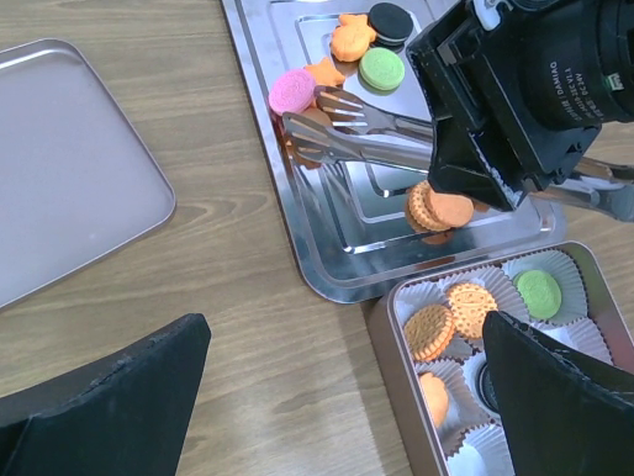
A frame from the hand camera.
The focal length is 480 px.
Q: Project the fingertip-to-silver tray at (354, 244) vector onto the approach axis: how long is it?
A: 19.2 centimeters.
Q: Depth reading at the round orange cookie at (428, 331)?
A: 36.1 centimeters.
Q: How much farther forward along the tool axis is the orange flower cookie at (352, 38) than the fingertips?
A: 37.3 centimeters.
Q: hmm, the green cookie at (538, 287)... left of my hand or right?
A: Right.
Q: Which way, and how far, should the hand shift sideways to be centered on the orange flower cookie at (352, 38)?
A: 0.6 centimeters right.
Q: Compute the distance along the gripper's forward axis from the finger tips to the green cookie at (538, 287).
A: 17.3 centimeters.
